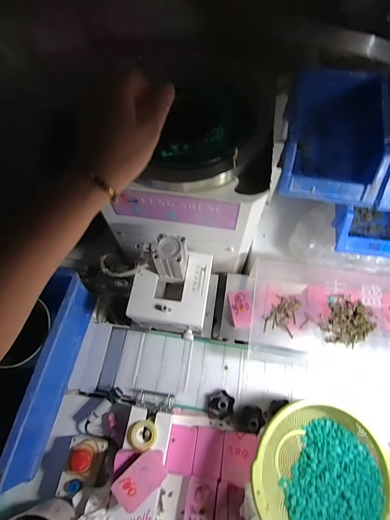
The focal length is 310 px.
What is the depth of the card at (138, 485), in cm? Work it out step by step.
Edge pixels: (162, 455), (117, 501)
Physical span ≈ 9.4 cm
Apparent span = sqrt((162 - 117)^2 + (501 - 455)^2) = 64 px
Distance from the camera = focal length * physical span / apparent span = 310 * 9.4 / 64 = 45.5 cm
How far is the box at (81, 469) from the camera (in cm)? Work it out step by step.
Edge pixels: (88, 436), (70, 496)
Physical span ≈ 10.2 cm
Apparent span = sqrt((88 - 70)^2 + (496 - 436)^2) = 63 px
Distance from the camera = focal length * physical span / apparent span = 310 * 10.2 / 63 = 50.2 cm
